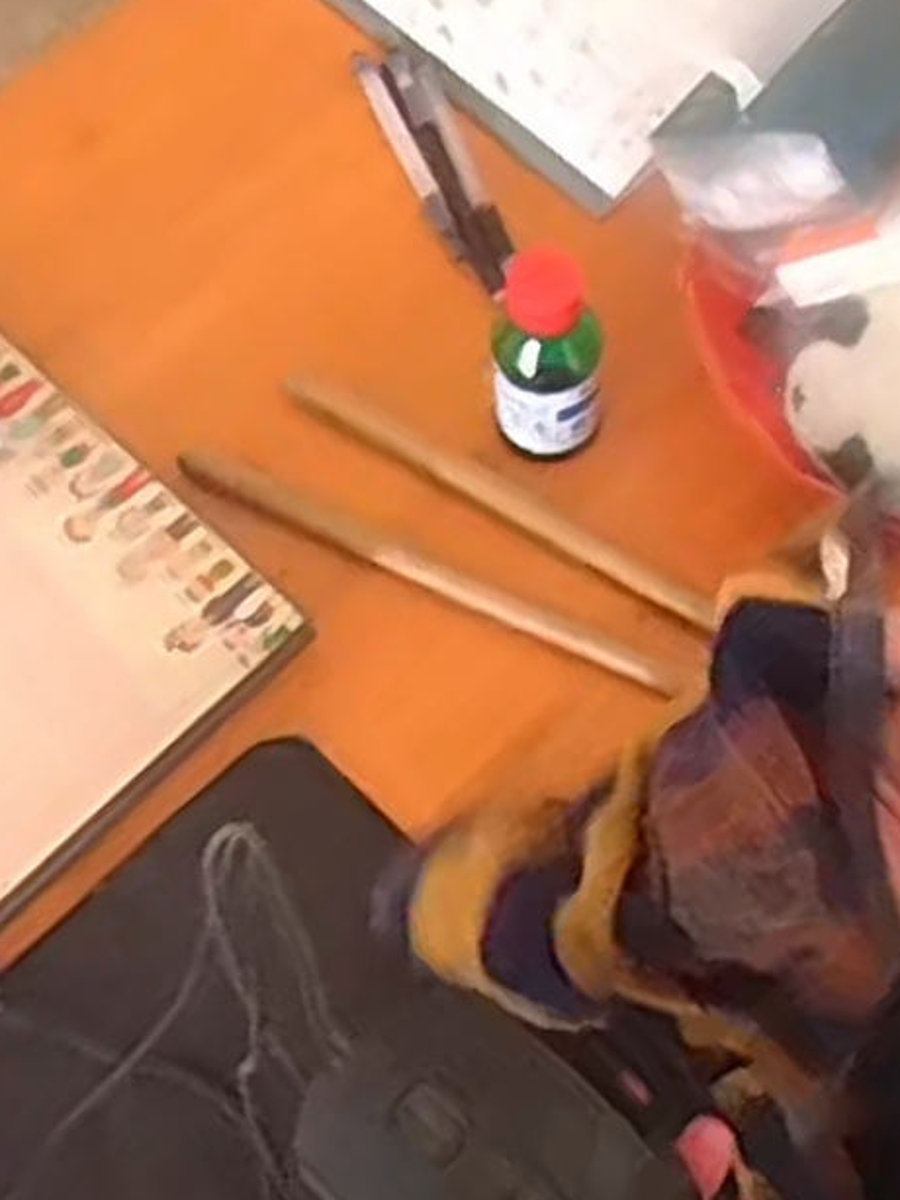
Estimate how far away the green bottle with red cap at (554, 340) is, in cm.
60.0
